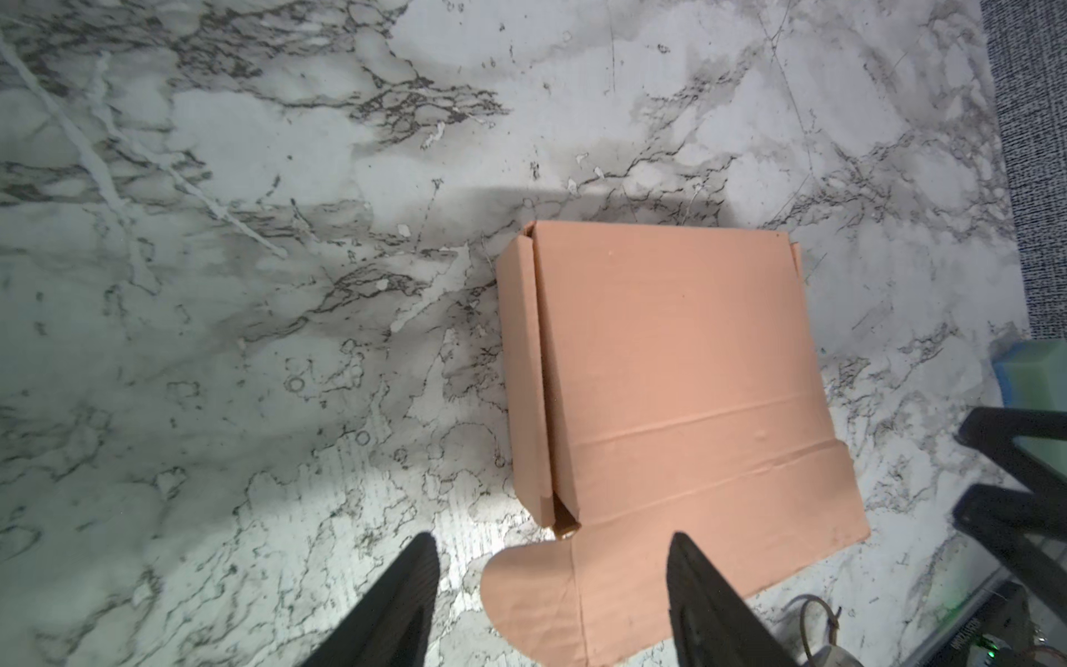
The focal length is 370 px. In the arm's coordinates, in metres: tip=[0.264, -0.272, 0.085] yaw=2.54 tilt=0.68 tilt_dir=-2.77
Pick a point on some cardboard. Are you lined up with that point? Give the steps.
Cardboard: pixel (672, 429)
Where the gripper would land if lowered vertically: (475, 476)
Gap right in the picture ~ 0.055 m
Gap up in the picture ~ 0.023 m
Picture right, in the arm's axes = (cos(yaw), sin(yaw)) = (cos(2.54), sin(2.54)) = (-0.824, 0.566)
Picture up, in the arm's axes = (-sin(yaw), cos(yaw)) = (-0.566, -0.824)
Move = gap right * picture right + gap up * picture up = 0.055 * (-0.824, 0.566) + 0.023 * (-0.566, -0.824) = (-0.058, 0.012) m
New position = tip + move = (0.264, -0.272) + (-0.058, 0.012) = (0.206, -0.260) m
Length of the move = sqrt((-0.058)**2 + 0.012**2) = 0.059 m
Lined up (within 0.02 m)? 0.059 >= 0.02, so no
